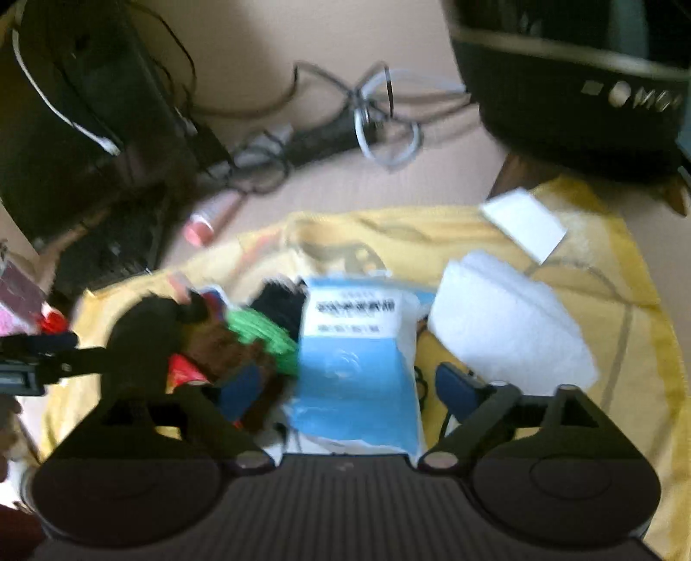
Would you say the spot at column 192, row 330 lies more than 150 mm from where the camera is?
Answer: yes
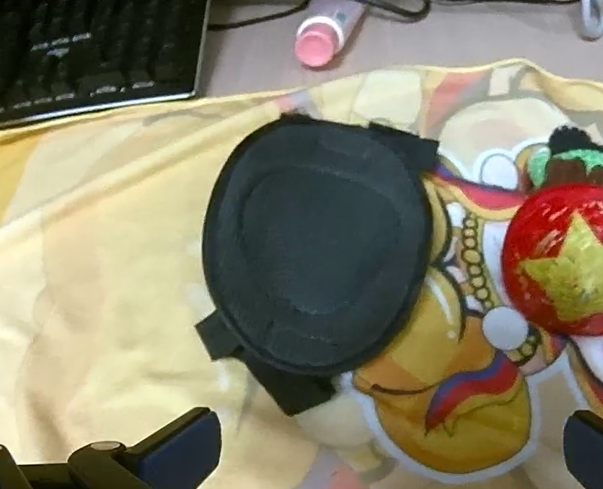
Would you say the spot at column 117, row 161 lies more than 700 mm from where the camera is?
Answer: no
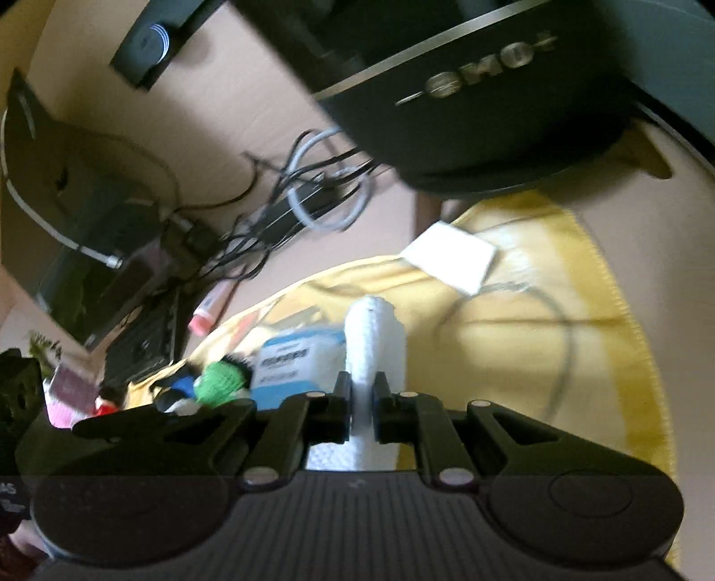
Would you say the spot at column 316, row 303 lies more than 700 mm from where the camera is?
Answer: no
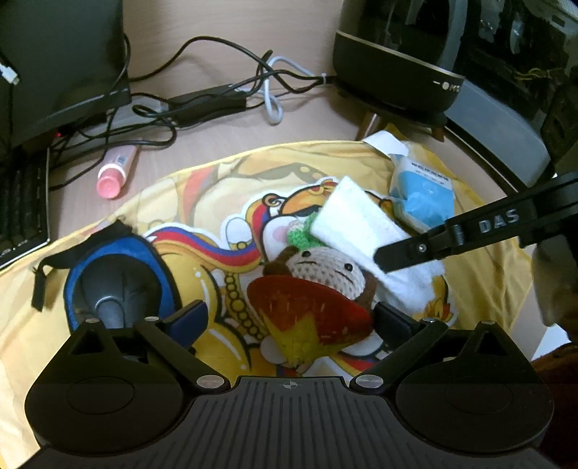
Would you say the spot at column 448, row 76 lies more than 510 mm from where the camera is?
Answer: no
